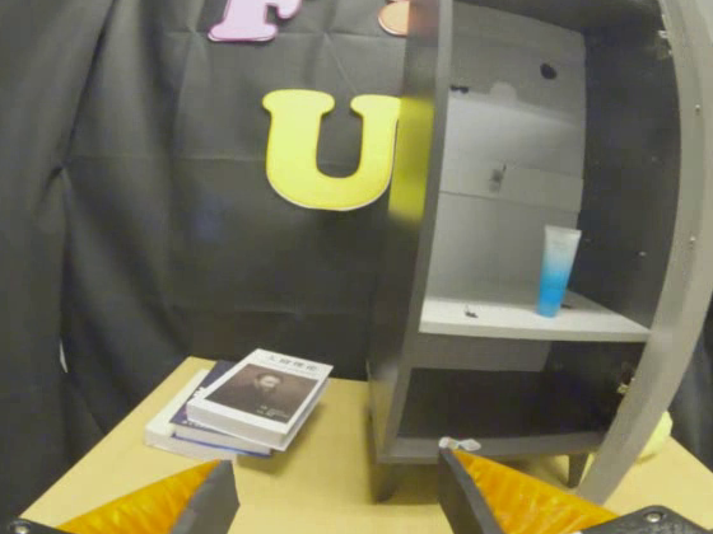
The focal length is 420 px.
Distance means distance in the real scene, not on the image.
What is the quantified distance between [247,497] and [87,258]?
760 millimetres

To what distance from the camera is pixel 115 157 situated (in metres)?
0.854

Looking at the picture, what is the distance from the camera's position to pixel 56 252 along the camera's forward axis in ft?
2.616

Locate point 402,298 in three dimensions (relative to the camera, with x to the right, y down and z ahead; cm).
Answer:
(5.7, 4.3, 49.2)

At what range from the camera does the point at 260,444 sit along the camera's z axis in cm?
57.7

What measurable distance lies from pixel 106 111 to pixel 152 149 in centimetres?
19.1

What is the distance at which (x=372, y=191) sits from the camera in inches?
35.99

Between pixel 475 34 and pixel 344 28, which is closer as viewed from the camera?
pixel 475 34

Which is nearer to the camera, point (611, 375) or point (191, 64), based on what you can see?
point (611, 375)

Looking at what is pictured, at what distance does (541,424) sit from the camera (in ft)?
1.885

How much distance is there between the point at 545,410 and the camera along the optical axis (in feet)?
2.030

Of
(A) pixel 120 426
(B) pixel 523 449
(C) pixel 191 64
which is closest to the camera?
(B) pixel 523 449

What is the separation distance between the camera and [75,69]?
0.751m

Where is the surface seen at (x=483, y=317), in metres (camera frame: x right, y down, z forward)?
(0.166, 0.074, 0.511)

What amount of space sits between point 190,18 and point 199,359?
105.8 centimetres

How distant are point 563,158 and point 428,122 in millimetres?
449

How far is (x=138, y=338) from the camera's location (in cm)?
93.3

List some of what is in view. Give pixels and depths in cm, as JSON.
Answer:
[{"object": "small tube", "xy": [557, 270], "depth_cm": 52.1}, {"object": "cabinet", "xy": [502, 184], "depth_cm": 72.7}]
